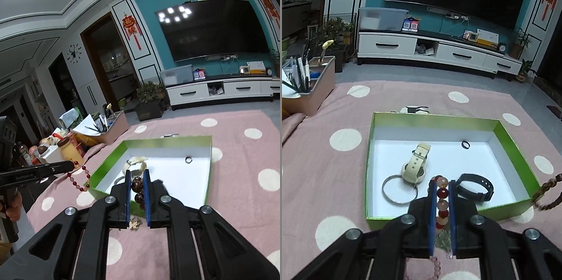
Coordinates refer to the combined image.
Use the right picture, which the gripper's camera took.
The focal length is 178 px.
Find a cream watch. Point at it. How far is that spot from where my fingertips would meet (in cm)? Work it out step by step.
Where the fingertips would meet: pixel (440, 185), depth: about 13.1 cm
Cream watch: pixel (416, 165), depth: about 26.8 cm
Ahead = object depth - fingertip depth = 26.8 - 13.1 = 13.7 cm
Right of the fingertips: about -3.8 cm
Down from the fingertips: about 0.4 cm
Distance = sqrt(ahead^2 + right^2 + down^2) = sqrt(13.7^2 + (-3.8)^2 + 0.4^2) = 14.2 cm
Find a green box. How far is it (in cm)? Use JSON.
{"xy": [514, 149], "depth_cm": 34.0}
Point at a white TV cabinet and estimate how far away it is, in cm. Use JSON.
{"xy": [438, 52], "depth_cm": 176.9}
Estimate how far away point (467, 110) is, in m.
0.537
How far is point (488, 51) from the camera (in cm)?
188.3
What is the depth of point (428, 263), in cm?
20.9
